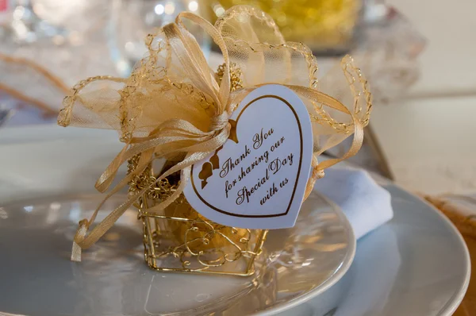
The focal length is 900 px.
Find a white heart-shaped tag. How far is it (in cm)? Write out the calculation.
Position in the image: (257, 163)
Opposite edges: (224, 224), (295, 94)
Size in pixels = sqrt((295 - 224)**2 + (224 - 94)**2) = 148 px
True size ~ 5.5 cm
Depth = focal length * true size / size in pixels = 900 * 5.5 / 148 = 33.4 cm
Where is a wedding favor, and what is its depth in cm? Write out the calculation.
Position in the image: (217, 139)
Opposite edges: (74, 237), (351, 58)
Size in pixels = sqrt((351 - 74)**2 + (237 - 58)**2) = 330 px
True size ~ 12.5 cm
Depth = focal length * true size / size in pixels = 900 * 12.5 / 330 = 34.1 cm
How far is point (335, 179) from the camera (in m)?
0.412
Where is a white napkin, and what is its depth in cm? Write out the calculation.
Position in the image: (357, 198)
Opposite edges: (325, 171), (385, 222)
Size in pixels = sqrt((385 - 325)**2 + (222 - 171)**2) = 79 px
True size ~ 3.5 cm
Depth = focal length * true size / size in pixels = 900 * 3.5 / 79 = 39.9 cm
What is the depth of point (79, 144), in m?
0.454
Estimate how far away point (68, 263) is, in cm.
35.5
